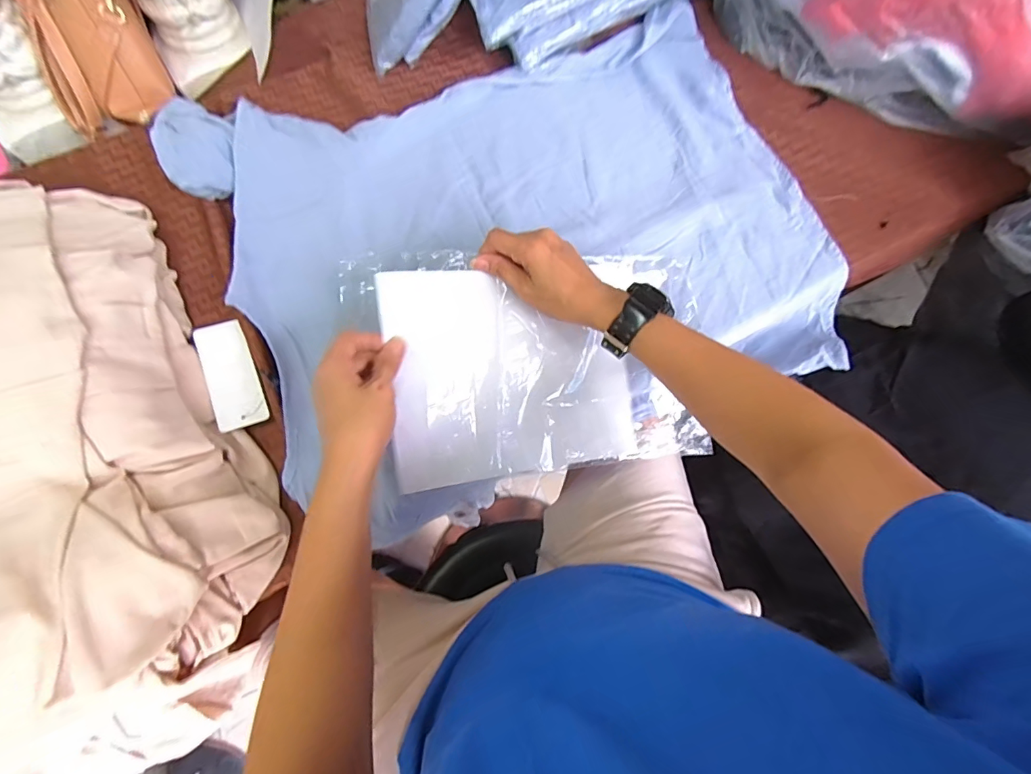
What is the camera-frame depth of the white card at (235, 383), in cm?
47.4
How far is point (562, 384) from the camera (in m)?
0.47
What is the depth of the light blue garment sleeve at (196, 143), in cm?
51.2
